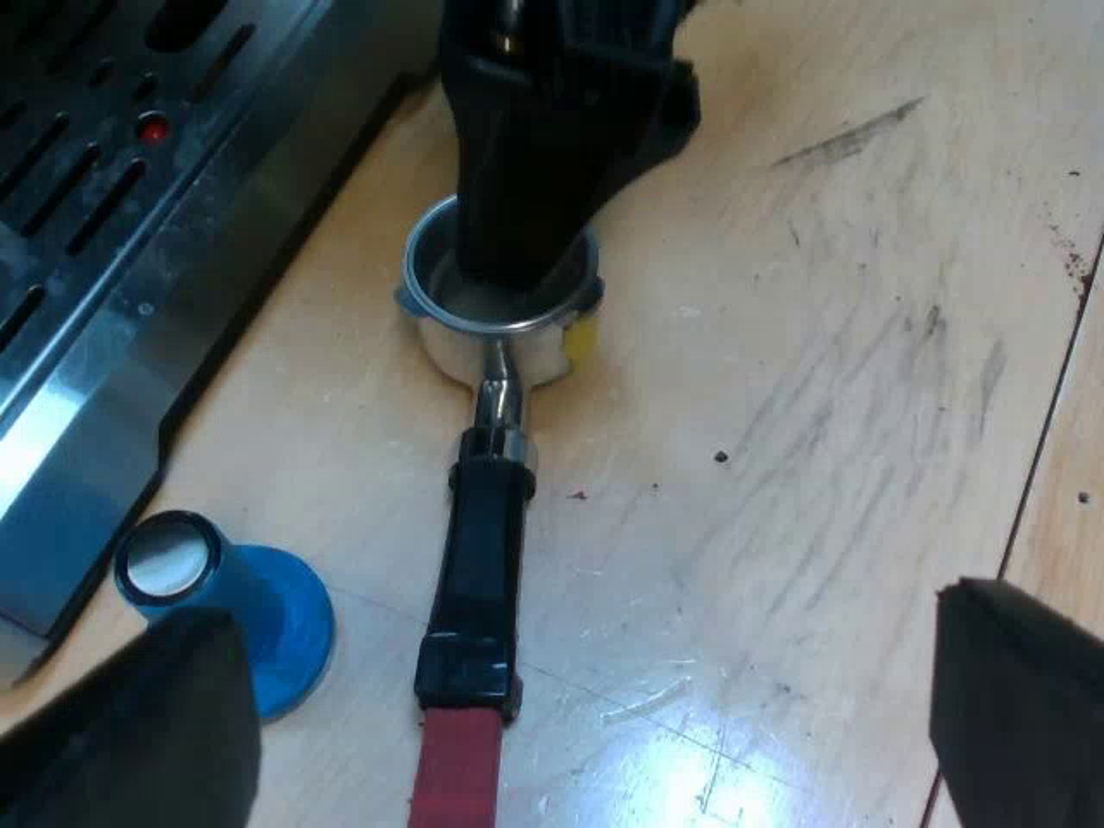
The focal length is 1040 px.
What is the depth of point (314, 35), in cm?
32.9
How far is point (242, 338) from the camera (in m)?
0.347
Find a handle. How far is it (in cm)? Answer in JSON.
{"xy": [470, 646], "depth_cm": 27.5}
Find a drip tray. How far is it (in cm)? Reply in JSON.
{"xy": [181, 137], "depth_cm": 31.1}
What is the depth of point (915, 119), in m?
0.390
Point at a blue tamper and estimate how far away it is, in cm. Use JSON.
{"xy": [175, 561], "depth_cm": 24.1}
